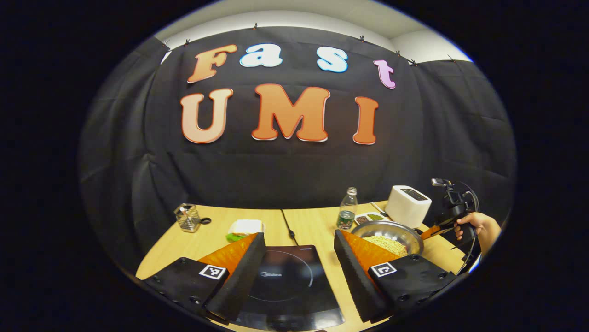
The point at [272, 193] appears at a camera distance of 29in.
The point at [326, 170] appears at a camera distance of 29in.
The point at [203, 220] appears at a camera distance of 22in.
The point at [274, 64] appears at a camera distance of 21in.
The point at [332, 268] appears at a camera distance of 14in.
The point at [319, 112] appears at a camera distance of 25in.
